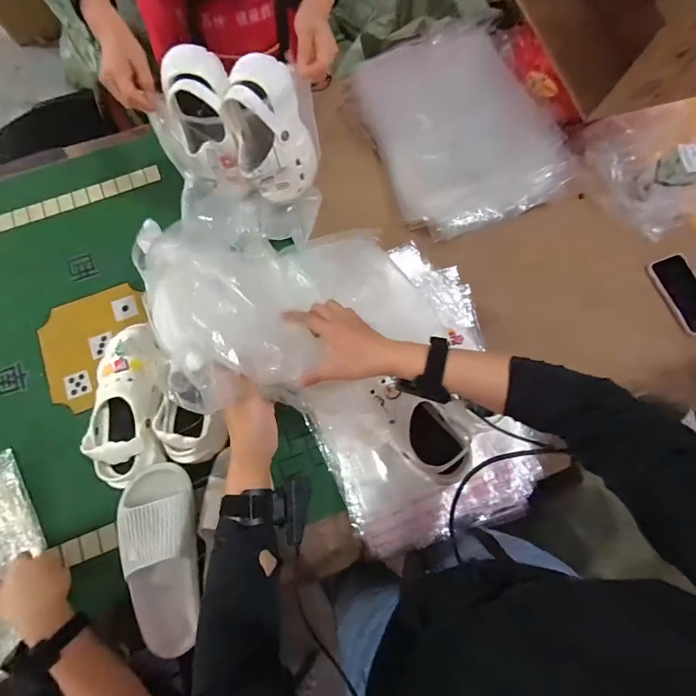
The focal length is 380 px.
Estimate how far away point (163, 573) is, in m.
0.560
